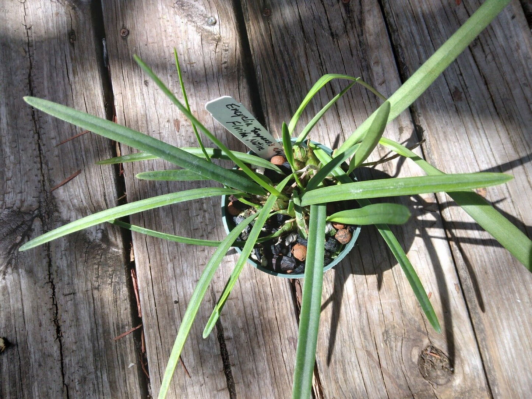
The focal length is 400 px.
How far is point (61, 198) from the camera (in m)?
0.41
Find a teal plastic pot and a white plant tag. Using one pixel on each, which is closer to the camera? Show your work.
Teal plastic pot: pixel (255, 265), depth ≈ 33.8 cm
White plant tag: pixel (244, 126), depth ≈ 30.5 cm
Depths: 30.5 < 33.8
Closer to the camera: white plant tag
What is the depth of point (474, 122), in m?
0.40
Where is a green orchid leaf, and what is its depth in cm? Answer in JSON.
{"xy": [145, 143], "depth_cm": 24.9}
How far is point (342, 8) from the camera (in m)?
0.42
